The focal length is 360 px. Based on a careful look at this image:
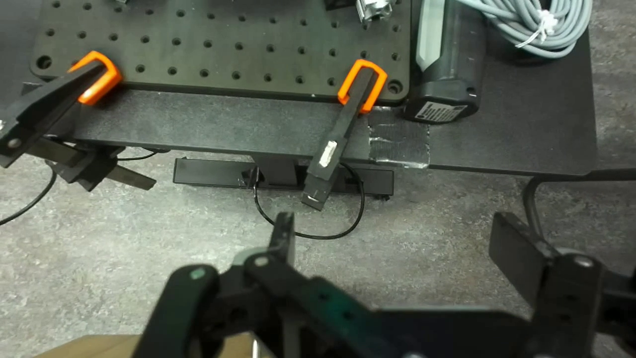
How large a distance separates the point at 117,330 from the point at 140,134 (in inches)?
39.48

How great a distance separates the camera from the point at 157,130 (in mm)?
299

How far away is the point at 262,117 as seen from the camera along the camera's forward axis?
30.1 centimetres

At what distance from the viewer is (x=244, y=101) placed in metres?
0.301

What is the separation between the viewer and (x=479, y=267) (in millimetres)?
1106

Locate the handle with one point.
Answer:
[256,348]

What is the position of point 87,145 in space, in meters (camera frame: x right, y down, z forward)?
(-0.205, -0.030, 0.321)

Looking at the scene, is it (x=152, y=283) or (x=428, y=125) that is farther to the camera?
(x=152, y=283)

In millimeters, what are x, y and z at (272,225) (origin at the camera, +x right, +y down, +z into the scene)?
(-147, 144, 1126)

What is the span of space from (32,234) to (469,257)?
132.5cm

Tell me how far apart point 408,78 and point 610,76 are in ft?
4.262

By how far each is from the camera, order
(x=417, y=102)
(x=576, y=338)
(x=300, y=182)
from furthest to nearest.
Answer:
(x=300, y=182)
(x=417, y=102)
(x=576, y=338)

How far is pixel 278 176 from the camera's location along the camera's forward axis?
3.055 ft

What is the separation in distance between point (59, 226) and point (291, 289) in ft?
4.201

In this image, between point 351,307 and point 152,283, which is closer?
point 351,307

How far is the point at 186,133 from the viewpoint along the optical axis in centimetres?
29.9

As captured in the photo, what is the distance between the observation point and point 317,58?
11.64 inches

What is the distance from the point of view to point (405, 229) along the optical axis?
3.701ft
